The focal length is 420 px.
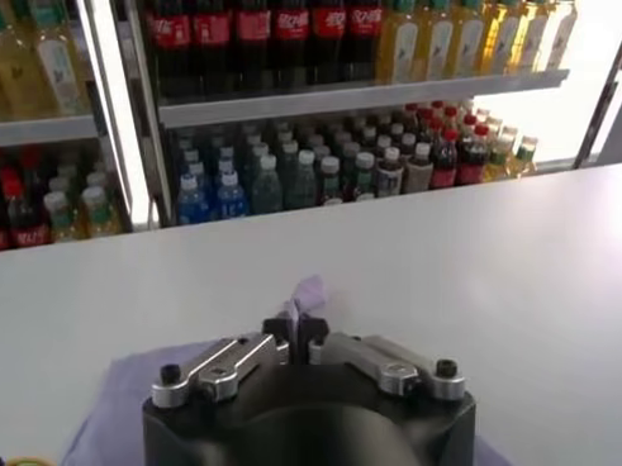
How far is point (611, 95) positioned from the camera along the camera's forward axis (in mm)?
881

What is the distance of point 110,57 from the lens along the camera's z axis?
1.938 feet

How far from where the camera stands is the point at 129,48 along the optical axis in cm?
60.7

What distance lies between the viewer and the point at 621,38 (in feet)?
2.80

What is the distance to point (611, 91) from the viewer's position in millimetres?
879
